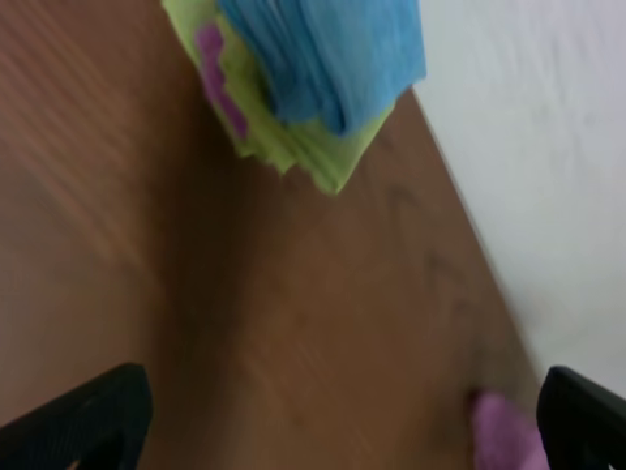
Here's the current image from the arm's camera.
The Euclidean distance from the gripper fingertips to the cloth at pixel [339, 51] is 226 millimeters.
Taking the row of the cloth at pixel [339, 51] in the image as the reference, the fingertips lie below it.
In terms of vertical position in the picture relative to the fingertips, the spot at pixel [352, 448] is further down.
